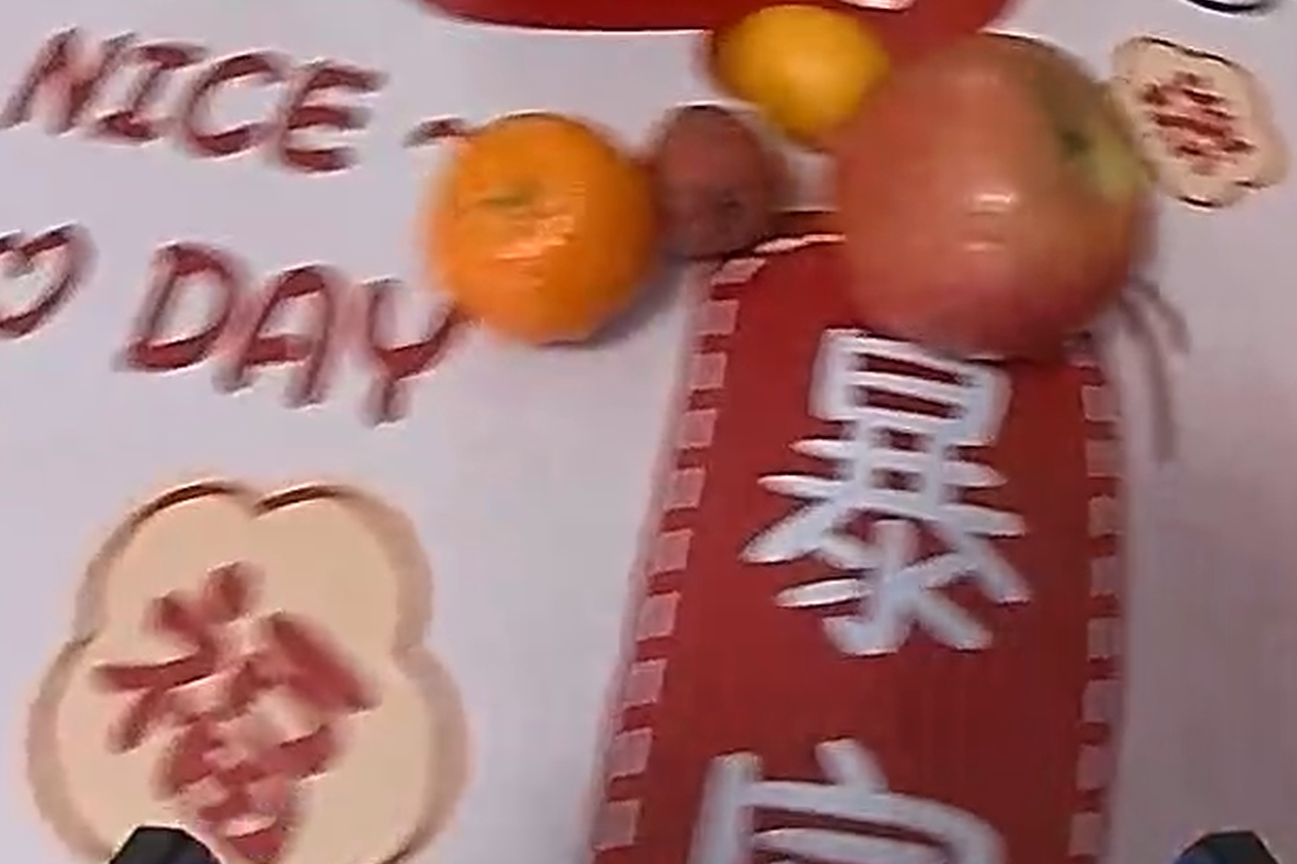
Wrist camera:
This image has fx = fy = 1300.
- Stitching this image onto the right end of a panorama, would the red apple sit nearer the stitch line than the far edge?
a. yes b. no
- b
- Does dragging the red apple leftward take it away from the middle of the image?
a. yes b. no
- b
